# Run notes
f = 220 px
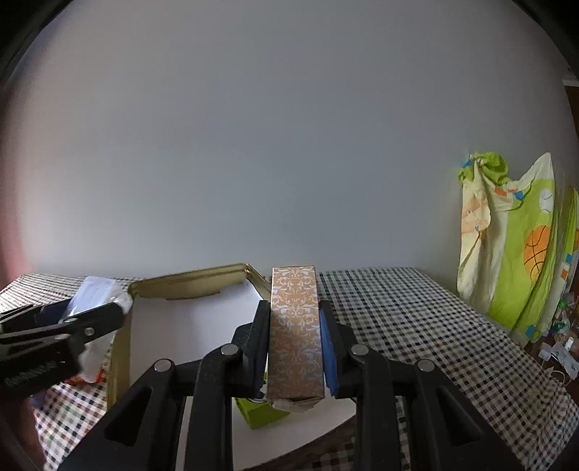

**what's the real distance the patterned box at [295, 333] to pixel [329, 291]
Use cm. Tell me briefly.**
Best guess: 28 centimetres.

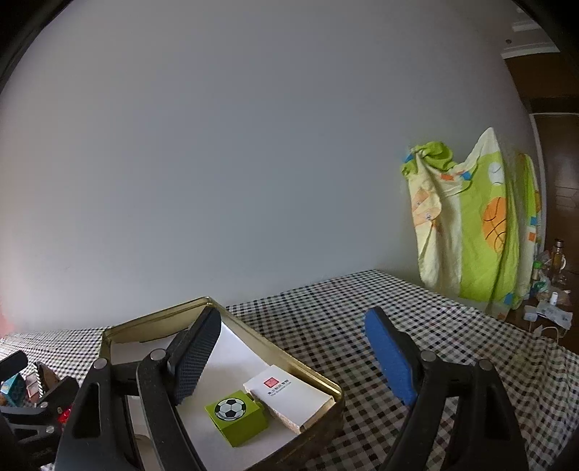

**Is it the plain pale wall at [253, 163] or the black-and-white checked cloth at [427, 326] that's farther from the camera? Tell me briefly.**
The plain pale wall is the more distant one.

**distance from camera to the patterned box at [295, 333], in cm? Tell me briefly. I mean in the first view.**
The camera is 10 centimetres from the patterned box at [295, 333].

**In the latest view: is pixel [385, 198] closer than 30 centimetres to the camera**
no

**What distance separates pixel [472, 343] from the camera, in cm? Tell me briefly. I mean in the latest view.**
19 centimetres from the camera.

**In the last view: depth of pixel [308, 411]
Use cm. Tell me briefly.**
14 centimetres.

